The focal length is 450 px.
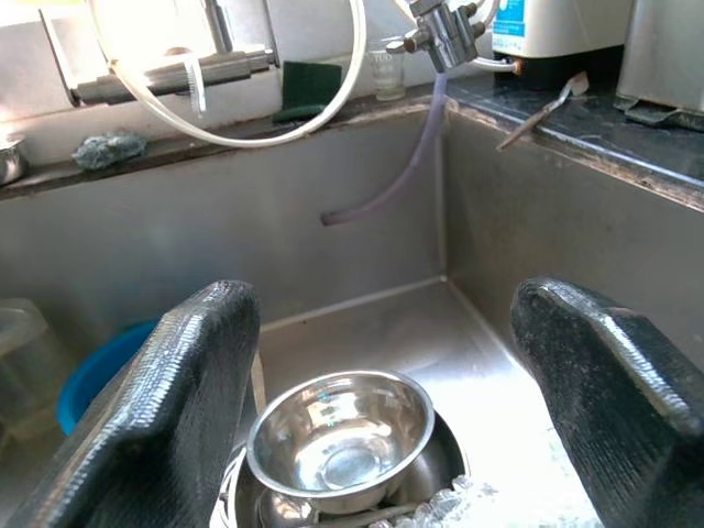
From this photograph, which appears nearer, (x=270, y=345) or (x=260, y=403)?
(x=260, y=403)

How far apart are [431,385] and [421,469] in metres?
0.092

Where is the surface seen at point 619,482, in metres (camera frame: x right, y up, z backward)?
(0.041, -0.034, -0.067)

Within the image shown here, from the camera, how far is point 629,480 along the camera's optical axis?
65 millimetres

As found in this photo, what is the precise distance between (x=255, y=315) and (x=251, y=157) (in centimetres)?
36.4

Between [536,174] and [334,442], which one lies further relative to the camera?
[334,442]

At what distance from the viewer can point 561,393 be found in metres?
0.083

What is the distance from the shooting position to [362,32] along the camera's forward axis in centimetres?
44.2

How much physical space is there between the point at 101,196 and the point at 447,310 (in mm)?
380

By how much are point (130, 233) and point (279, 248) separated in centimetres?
15.2

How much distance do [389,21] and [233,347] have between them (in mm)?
474

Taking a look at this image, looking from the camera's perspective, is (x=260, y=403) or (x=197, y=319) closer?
(x=197, y=319)

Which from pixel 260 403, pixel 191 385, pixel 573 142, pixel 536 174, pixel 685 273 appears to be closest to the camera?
pixel 191 385

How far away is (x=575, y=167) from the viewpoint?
28.3 centimetres

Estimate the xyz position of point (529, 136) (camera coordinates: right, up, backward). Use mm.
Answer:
(129, 93, -325)

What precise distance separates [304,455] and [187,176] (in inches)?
11.14

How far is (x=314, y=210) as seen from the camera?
478 millimetres

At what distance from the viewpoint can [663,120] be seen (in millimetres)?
282

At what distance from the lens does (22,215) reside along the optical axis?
0.407 m

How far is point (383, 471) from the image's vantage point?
0.350m

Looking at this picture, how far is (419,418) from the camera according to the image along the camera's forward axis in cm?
34.7

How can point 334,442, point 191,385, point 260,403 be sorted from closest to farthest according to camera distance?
1. point 191,385
2. point 334,442
3. point 260,403

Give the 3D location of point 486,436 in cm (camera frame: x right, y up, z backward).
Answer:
(10.8, -14.4, -36.0)
